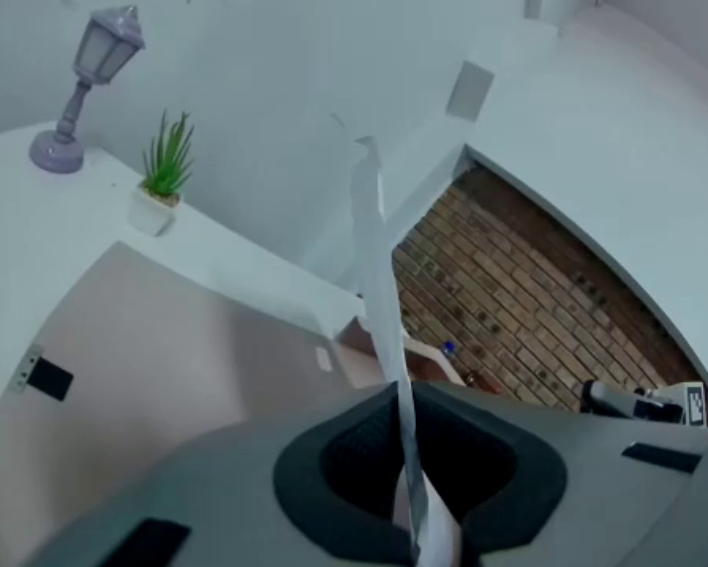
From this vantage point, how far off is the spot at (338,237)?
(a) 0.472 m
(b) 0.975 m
(b)
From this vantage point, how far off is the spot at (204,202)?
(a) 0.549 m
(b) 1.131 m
(a)
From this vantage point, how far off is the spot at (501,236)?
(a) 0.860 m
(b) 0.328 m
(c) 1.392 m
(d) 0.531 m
(a)
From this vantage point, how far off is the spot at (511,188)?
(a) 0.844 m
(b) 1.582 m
(a)
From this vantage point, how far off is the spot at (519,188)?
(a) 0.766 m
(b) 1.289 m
(a)
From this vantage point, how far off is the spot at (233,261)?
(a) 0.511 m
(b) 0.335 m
(b)
